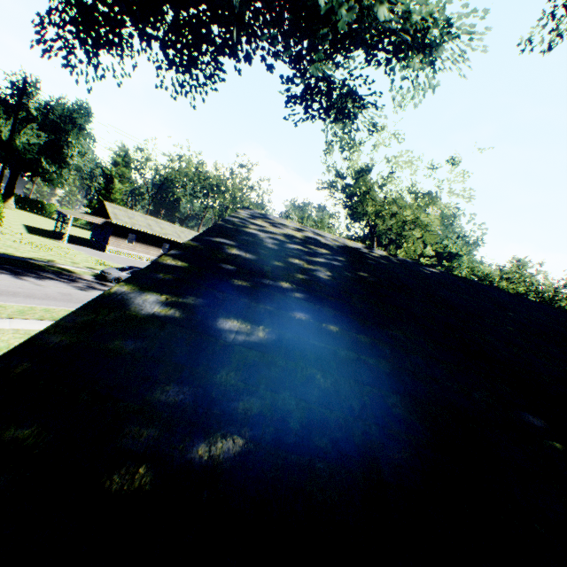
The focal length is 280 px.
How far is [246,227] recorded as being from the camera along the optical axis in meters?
5.21

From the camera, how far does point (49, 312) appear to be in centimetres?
1376

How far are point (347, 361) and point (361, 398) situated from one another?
0.38m

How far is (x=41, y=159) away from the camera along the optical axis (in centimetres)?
5256

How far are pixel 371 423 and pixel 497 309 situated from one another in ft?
16.1

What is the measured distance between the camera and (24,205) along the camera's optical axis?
6438cm

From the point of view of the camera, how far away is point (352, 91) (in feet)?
68.6

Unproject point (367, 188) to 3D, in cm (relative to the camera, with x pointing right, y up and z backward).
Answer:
(755, 859, -2556)

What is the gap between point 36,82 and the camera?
175 ft

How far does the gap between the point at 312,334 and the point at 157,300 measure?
135cm

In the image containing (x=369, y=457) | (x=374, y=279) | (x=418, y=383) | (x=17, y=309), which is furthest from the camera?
(x=17, y=309)

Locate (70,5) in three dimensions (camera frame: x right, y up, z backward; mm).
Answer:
(-12495, 16287, -16625)

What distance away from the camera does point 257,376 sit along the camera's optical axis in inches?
73.9

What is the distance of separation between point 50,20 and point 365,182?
2300 centimetres

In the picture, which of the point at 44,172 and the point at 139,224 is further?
the point at 44,172

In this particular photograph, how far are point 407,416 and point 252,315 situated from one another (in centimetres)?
141

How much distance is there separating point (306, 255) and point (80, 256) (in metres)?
34.4

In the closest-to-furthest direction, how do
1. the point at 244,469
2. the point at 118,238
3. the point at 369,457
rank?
the point at 244,469 < the point at 369,457 < the point at 118,238

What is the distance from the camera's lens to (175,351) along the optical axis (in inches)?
73.2

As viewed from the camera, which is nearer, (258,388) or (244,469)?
(244,469)

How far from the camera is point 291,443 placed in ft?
4.94

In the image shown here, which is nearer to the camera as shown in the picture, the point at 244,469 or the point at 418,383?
the point at 244,469

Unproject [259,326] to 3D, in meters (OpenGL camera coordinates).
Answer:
(-0.21, -0.37, -2.41)
